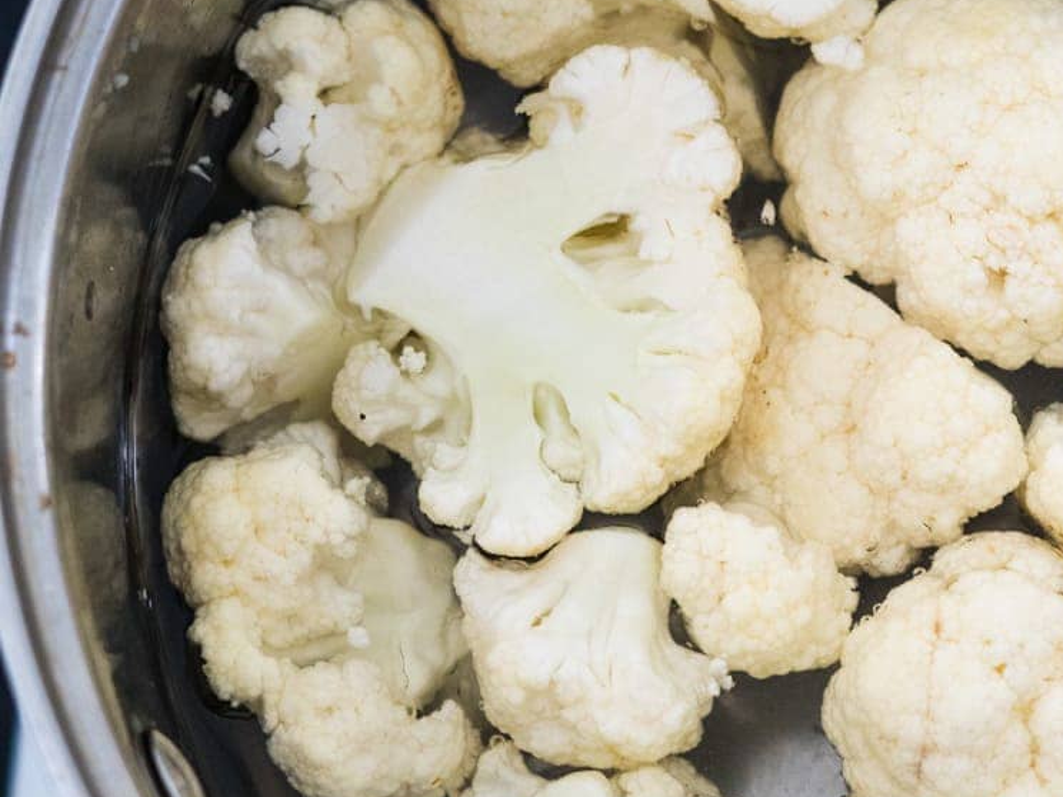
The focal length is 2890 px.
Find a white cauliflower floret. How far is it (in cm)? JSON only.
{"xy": [556, 304], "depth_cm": 32.3}
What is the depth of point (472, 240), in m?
0.323
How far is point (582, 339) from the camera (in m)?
0.323
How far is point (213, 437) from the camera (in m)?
0.327
